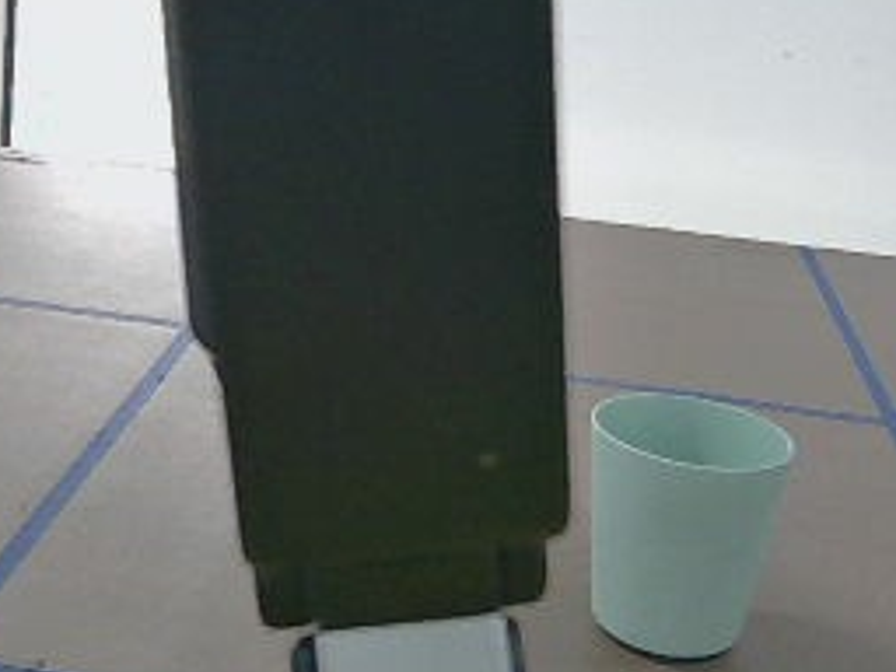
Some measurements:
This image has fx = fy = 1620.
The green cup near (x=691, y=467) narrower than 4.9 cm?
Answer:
no
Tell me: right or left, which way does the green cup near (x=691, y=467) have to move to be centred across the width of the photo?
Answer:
left
